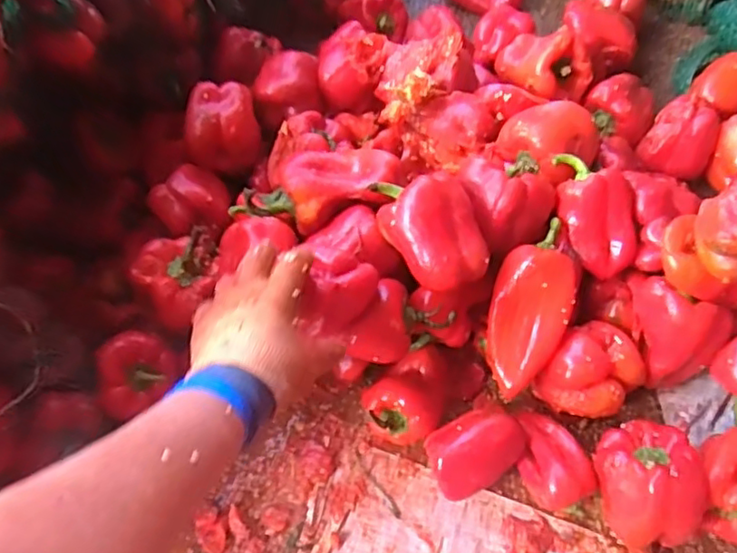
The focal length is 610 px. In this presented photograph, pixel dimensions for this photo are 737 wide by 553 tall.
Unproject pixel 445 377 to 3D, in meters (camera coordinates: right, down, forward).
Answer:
(0.089, 0.116, 0.700)

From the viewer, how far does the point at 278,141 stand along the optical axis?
727 mm

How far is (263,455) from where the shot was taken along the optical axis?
2.221 ft

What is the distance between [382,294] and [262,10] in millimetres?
635

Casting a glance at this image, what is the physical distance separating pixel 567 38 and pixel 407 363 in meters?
0.45

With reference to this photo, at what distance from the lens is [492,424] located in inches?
23.96

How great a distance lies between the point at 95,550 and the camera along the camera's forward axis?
26.9 cm

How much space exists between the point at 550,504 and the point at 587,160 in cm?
37.2

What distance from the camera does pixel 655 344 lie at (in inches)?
24.31

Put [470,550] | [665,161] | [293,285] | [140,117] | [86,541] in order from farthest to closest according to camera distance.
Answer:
1. [140,117]
2. [665,161]
3. [470,550]
4. [293,285]
5. [86,541]

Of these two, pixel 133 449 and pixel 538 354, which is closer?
pixel 133 449

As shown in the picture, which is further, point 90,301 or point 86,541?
point 90,301

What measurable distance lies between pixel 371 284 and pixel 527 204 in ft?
0.61

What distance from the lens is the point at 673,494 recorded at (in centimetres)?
53.0

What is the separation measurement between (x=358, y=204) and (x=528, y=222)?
0.591 ft

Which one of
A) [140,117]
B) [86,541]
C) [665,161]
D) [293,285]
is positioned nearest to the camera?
[86,541]

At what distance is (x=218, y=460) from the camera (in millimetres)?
371

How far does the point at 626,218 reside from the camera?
62.4cm

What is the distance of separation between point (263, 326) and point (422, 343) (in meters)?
0.27

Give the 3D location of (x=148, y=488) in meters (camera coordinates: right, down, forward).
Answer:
(-0.110, 0.106, 0.316)

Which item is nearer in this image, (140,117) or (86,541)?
(86,541)

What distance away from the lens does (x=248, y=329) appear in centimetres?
44.6

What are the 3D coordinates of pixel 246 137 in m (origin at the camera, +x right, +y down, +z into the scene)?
(-0.144, -0.165, 0.738)
